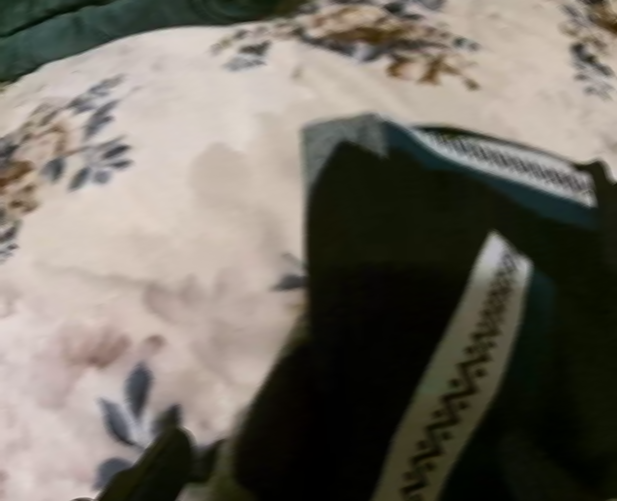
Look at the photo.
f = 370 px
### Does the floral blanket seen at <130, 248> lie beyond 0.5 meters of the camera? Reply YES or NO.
NO.

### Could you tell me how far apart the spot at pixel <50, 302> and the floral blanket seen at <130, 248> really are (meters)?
~0.064 meters

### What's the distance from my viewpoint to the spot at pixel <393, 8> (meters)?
Roughly 0.325 meters.

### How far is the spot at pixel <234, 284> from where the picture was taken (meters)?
It's 0.182 meters away.

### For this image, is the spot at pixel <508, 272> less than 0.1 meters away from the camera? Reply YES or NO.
NO.

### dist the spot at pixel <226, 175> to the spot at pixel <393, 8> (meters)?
I'd say 0.271 meters.

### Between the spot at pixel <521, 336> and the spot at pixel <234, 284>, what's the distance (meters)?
~0.139 meters

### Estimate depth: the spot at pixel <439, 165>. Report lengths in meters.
The depth is 0.193 meters.

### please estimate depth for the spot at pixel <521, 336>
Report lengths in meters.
Roughly 0.146 meters from the viewpoint.

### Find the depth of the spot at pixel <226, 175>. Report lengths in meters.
About 0.220 meters.

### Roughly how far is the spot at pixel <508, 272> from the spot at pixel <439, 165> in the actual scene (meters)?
Roughly 0.070 meters.

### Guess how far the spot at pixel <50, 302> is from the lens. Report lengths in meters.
It's roughly 0.189 meters from the lens.

